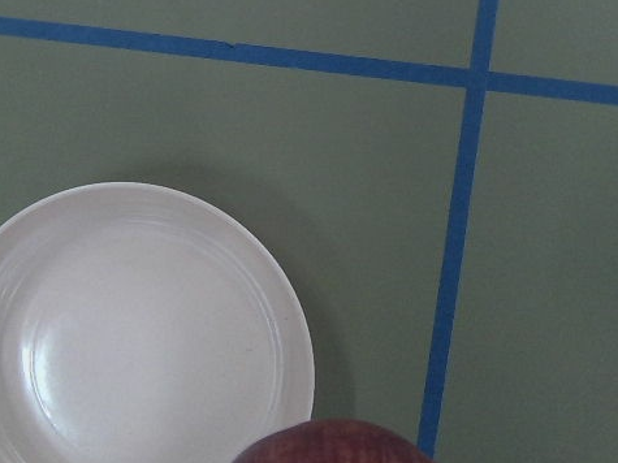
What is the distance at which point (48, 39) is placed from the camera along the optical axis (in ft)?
1.17

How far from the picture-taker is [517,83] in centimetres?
33.0

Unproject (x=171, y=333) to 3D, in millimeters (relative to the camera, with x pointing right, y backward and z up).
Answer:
(-75, -352, -56)

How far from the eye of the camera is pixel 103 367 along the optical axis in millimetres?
357

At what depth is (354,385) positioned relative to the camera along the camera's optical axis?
346 mm

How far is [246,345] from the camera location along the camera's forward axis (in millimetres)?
346

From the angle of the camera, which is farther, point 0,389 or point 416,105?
point 0,389

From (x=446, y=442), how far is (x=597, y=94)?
0.20 metres

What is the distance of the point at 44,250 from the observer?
0.35 meters

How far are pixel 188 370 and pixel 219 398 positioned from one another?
0.02 meters

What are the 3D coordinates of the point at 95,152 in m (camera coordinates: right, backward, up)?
(-0.118, -0.357, 0.044)

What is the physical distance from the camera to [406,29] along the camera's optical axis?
1.101 ft

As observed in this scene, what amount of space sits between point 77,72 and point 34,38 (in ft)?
0.10

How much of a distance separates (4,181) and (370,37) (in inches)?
8.58

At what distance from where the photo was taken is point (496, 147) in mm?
333

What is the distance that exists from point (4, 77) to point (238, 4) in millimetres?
137

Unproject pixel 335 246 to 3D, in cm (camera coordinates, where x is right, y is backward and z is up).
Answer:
(1.4, -34.5, -0.8)

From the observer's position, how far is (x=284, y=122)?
13.58 inches

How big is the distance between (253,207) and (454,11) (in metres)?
0.15
